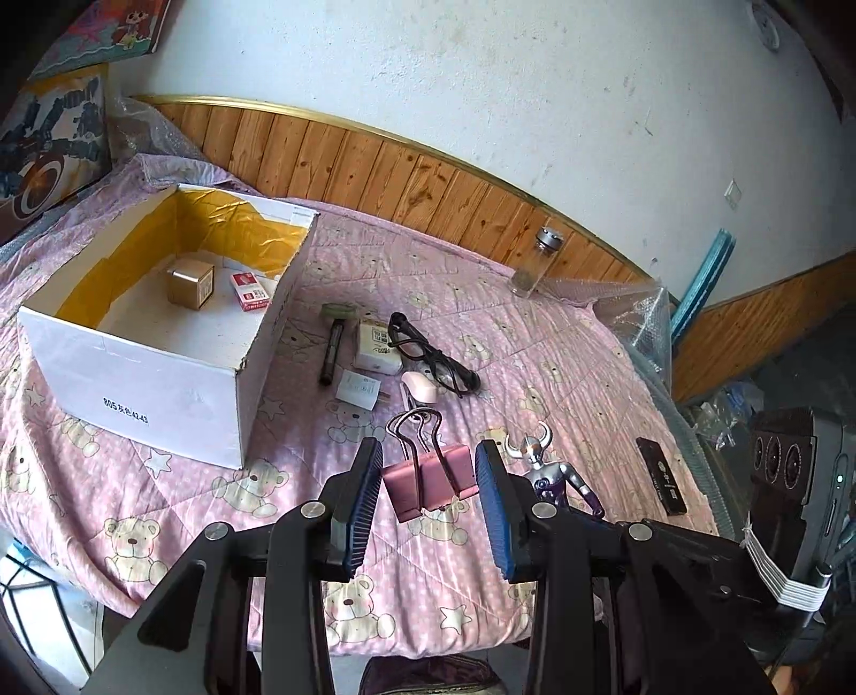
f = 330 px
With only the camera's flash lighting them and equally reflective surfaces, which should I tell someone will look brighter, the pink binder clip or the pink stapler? the pink binder clip
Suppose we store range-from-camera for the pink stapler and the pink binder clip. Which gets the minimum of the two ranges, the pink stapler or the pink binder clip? the pink binder clip
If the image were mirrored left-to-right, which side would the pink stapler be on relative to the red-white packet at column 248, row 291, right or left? left
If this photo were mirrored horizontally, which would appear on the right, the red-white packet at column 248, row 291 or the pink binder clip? the red-white packet
